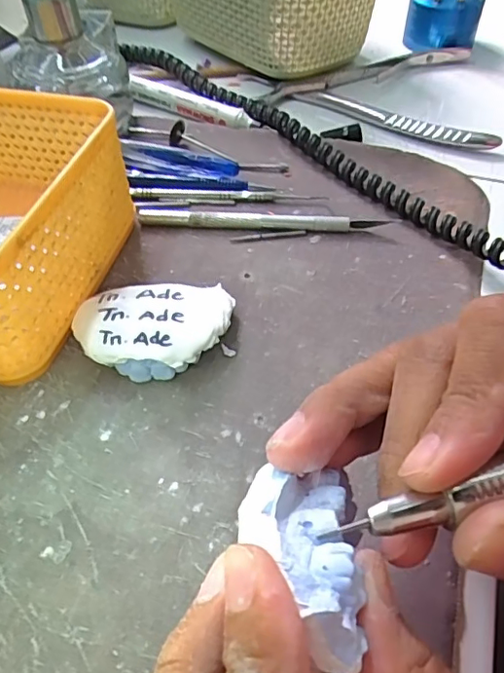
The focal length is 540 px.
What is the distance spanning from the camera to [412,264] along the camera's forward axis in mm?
278

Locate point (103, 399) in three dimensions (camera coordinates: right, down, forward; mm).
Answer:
(-62, 27, 229)

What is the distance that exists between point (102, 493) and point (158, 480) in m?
0.021

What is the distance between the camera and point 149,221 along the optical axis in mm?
299

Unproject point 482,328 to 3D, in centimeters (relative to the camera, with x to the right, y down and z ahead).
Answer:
(5.2, -0.2, 12.2)

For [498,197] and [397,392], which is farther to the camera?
[498,197]

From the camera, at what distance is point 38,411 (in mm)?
226

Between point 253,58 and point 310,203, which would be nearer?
point 310,203

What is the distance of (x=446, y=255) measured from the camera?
28.2cm

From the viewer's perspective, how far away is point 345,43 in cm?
40.3

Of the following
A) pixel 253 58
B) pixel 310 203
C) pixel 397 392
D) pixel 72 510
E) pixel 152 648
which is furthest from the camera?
pixel 253 58

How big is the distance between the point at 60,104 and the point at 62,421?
15.7 cm

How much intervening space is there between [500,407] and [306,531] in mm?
49

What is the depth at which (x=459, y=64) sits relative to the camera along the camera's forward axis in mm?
426

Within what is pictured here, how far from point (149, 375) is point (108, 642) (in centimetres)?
10.0

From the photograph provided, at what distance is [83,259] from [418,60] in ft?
1.067

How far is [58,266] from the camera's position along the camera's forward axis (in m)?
0.232

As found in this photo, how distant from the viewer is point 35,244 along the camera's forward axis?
8.38 inches

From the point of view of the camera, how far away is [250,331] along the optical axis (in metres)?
0.251

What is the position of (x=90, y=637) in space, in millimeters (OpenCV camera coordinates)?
(-51, 95, 171)

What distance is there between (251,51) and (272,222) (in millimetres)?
180

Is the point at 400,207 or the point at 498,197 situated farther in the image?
the point at 498,197

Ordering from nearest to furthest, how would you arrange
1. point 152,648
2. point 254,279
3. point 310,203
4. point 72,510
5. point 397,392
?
point 397,392, point 152,648, point 72,510, point 254,279, point 310,203
